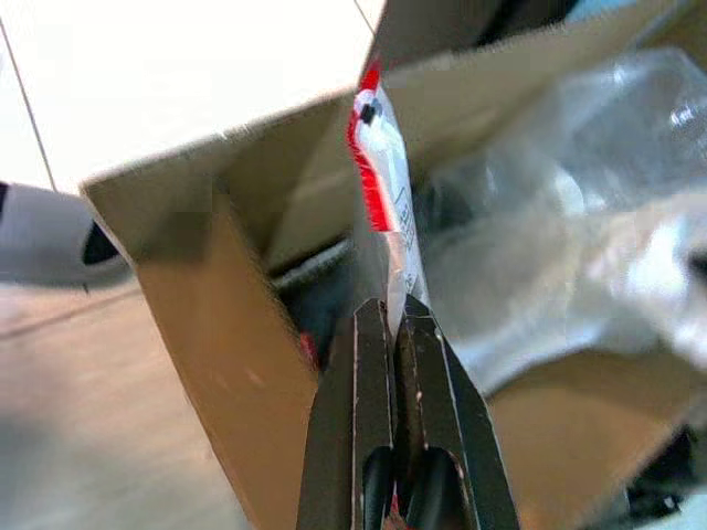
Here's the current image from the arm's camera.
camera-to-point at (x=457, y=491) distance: 0.06 m
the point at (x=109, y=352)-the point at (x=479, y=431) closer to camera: the point at (x=479, y=431)
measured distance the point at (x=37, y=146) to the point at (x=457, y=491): 0.79 m
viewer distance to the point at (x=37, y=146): 0.66 m
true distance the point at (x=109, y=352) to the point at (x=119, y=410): 0.07 m
